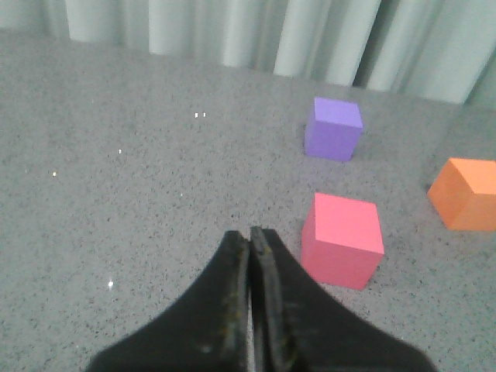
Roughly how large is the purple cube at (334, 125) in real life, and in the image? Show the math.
Real size ~ 7.8 cm
Endpoints: (329, 158), (339, 101)
Apparent size = sqrt((339 - 329)**2 + (158 - 101)**2) = 58 px
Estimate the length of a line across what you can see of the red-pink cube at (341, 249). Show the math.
Real size ~ 8.1 cm
Endpoints: (335, 285), (351, 199)
Apparent size = sqrt((351 - 335)**2 + (285 - 199)**2) = 87 px
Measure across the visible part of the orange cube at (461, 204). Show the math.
Real size ~ 8.1 cm
Endpoints: (461, 159), (461, 229)
Apparent size = 229 - 159 = 70 px
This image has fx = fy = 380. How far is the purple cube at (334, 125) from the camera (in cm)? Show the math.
Distance = focal length * real size / apparent size = 380 * 7.8 / 58 = 51.1 cm
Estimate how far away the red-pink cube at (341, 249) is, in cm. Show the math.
Distance = focal length * real size / apparent size = 380 * 8.1 / 87 = 35.4 cm
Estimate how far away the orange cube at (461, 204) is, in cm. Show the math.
Distance = focal length * real size / apparent size = 380 * 8.1 / 70 = 44.0 cm
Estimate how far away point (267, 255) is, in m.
0.10
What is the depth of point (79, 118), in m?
0.50
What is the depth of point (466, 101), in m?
0.71
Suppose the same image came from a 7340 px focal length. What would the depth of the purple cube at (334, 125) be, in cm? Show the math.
Distance = focal length * real size / apparent size = 7340 * 7.8 / 58 = 987.1 cm
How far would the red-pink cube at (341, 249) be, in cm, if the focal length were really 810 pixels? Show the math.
Distance = focal length * real size / apparent size = 810 * 8.1 / 87 = 75.4 cm
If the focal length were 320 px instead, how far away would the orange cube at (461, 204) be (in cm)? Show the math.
Distance = focal length * real size / apparent size = 320 * 8.1 / 70 = 37.0 cm
